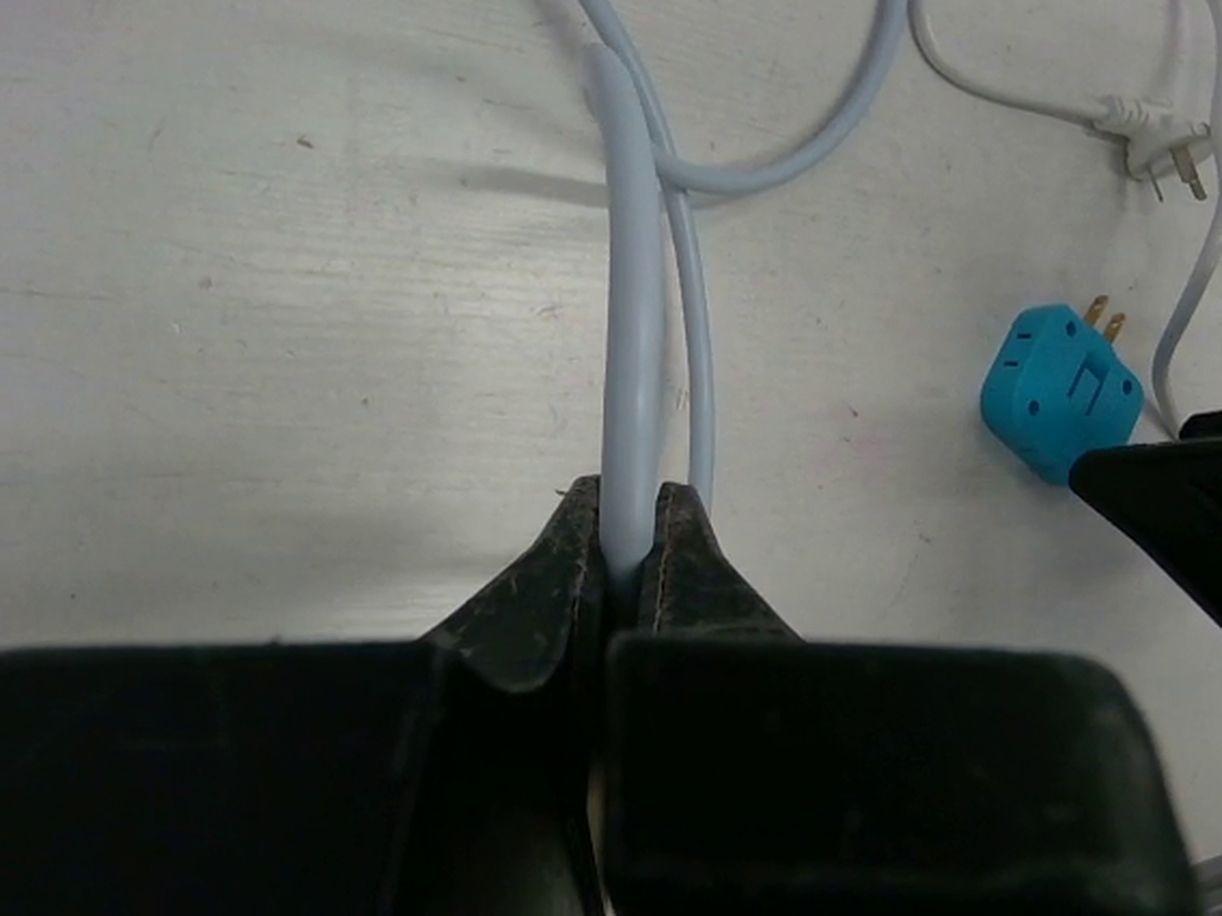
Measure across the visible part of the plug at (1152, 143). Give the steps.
True size ≈ 3.3 cm
Opposite edges: (1147, 179), (1158, 105)
Size in the image = √((1158 − 1147)² + (179 − 105)²) = 75 px
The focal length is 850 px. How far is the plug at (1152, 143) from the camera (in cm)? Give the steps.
Depth = focal length × true size ÷ size in the image = 850 × 3.3 ÷ 75 = 37.4 cm
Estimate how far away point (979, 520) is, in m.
0.322
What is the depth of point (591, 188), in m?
0.250
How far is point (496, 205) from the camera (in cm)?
23.8
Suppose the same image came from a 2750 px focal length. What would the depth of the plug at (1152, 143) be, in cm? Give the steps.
Depth = focal length × true size ÷ size in the image = 2750 × 3.3 ÷ 75 = 121.0 cm
